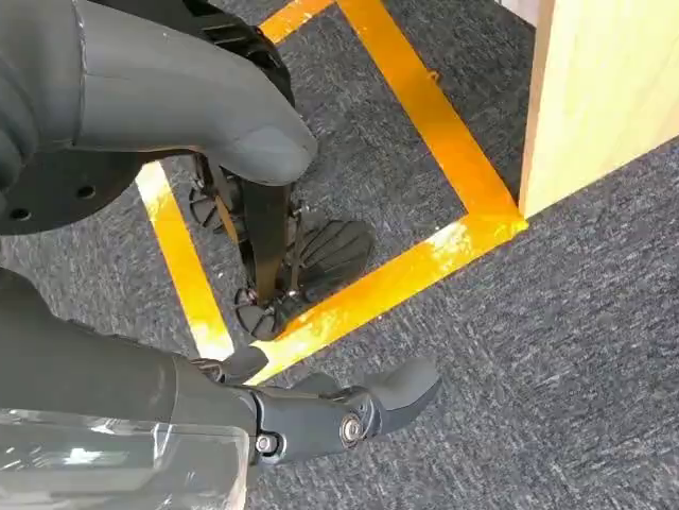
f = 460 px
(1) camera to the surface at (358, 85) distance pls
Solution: Around 0.762 m.
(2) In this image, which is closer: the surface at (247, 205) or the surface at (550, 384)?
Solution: The closer one is the surface at (247, 205).
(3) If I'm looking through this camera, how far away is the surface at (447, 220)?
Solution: Its depth is about 0.664 m.
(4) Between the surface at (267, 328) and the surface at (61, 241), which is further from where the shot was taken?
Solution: The surface at (61, 241), it's more distant.
